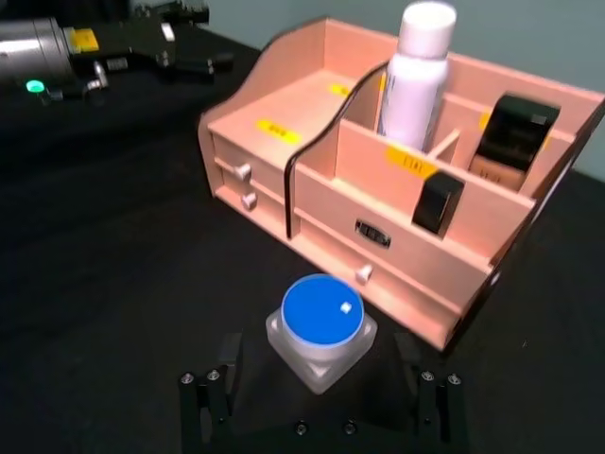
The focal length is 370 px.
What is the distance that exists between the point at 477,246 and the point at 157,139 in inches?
15.68

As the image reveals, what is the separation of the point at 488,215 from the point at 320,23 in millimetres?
272

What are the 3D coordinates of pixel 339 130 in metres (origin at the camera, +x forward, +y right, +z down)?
(0.317, 0.034, -0.082)

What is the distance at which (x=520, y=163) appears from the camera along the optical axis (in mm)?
256

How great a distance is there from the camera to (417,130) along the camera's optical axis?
28.6cm

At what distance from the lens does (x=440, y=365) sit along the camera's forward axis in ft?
0.892

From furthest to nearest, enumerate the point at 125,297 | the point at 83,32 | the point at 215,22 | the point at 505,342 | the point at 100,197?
1. the point at 215,22
2. the point at 100,197
3. the point at 83,32
4. the point at 125,297
5. the point at 505,342

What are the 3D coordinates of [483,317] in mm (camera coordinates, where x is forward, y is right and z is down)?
(297, 147, 72)

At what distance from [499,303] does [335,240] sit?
145 millimetres

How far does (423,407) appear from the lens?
0.124m

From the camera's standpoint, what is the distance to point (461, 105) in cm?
29.4

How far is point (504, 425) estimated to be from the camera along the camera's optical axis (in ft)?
0.798

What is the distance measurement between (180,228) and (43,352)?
150 mm

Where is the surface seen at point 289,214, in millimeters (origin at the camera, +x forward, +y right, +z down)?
(326, -9, -11)

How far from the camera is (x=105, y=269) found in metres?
0.334

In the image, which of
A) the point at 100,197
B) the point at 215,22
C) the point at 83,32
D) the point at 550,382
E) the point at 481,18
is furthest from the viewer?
the point at 215,22

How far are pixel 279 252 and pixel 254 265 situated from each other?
0.087 ft

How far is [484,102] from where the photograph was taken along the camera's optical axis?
13.07 inches

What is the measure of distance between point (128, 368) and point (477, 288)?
0.249m

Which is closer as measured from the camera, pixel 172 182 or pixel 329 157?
pixel 329 157

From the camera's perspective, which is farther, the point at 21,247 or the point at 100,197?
the point at 100,197

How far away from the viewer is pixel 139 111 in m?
0.533

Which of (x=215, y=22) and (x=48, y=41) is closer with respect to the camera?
(x=48, y=41)
